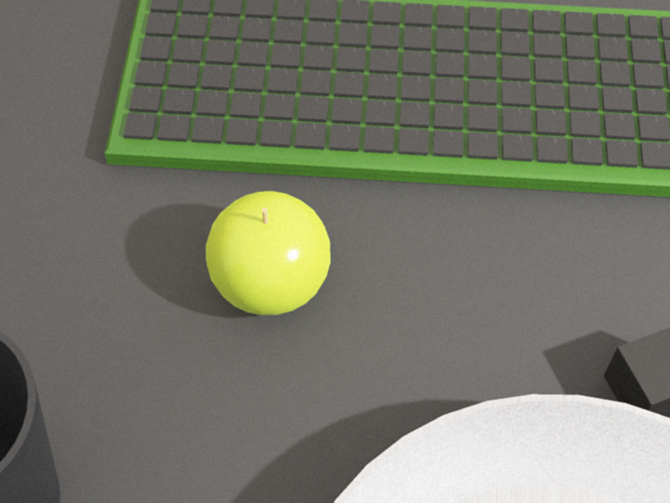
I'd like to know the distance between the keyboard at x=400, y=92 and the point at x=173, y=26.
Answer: About 0.141 meters.
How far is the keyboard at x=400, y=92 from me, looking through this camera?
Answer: About 0.634 meters.
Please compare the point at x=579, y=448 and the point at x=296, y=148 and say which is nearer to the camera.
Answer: The point at x=579, y=448.
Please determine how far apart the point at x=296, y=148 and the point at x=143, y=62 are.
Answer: About 0.107 meters.
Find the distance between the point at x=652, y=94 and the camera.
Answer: About 0.630 meters.
